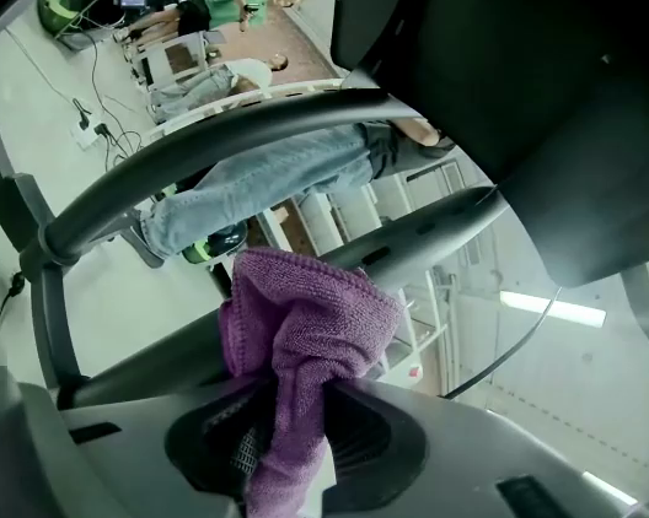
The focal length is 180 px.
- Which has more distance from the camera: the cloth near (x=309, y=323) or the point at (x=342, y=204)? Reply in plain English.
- When the point at (x=342, y=204) and the cloth near (x=309, y=323) are compared by camera distance, the farther is the point at (x=342, y=204).
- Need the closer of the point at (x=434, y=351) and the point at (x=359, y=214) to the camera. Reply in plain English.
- Between the point at (x=434, y=351) and the point at (x=359, y=214), the one closer to the camera is the point at (x=359, y=214).
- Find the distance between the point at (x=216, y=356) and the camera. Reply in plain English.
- From the viewpoint of this photo, the point at (x=216, y=356) is 3.6 in away.
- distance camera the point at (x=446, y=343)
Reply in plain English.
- The point at (x=446, y=343) lies at roughly 113.8 in from the camera.
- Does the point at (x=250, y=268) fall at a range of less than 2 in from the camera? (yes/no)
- no
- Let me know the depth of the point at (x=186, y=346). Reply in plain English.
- The point at (x=186, y=346) is at a depth of 3.6 in.
